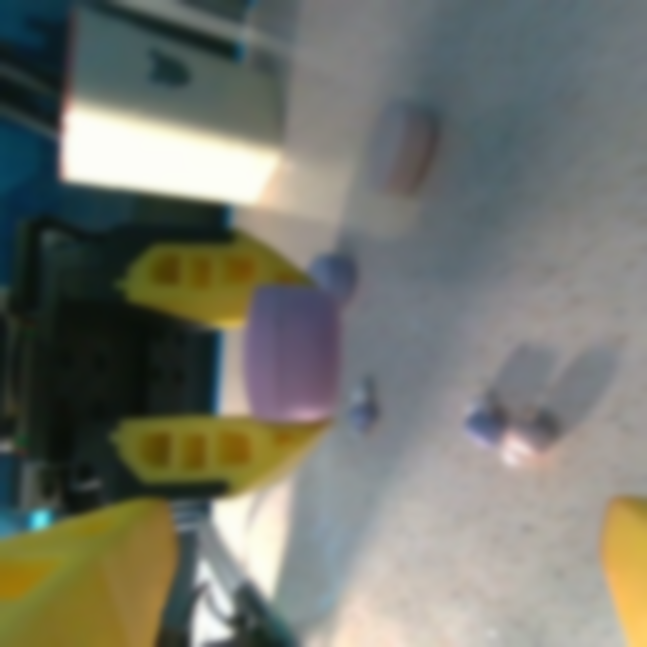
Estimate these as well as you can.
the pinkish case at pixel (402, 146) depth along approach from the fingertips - 26.4 centimetres
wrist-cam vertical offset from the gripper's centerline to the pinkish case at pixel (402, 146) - Up 3.1 centimetres
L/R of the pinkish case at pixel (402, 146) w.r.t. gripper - Right
